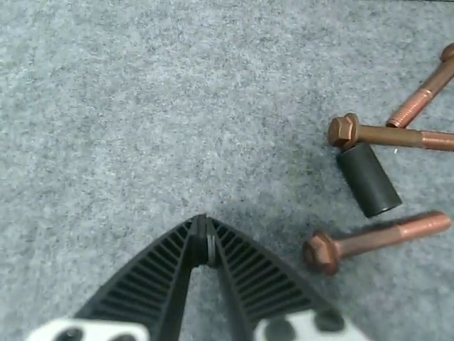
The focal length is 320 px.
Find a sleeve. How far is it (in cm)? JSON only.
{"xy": [367, 180], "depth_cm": 15.7}
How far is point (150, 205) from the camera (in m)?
0.16
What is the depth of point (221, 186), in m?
0.17
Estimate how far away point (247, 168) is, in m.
0.17
